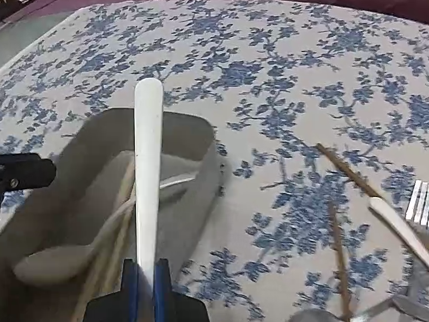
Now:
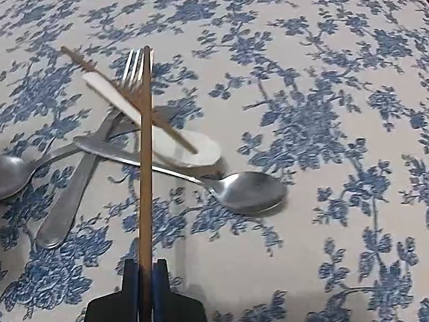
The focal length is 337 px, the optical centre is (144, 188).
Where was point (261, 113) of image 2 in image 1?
out of view
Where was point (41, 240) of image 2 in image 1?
out of view
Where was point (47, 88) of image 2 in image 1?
[322, 205]
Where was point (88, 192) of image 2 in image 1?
out of view
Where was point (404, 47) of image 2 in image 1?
out of view
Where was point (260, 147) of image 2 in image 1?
out of view
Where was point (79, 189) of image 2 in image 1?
out of view
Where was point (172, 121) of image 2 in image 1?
out of view
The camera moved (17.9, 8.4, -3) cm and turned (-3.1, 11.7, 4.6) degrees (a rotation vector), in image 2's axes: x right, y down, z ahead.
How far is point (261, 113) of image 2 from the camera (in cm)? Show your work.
In image 1: out of view, so can't triangulate
Depth by eye ~ 23.2 cm
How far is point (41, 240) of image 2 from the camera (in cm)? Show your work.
In image 1: out of view, so can't triangulate
Depth by eye ~ 20.0 cm
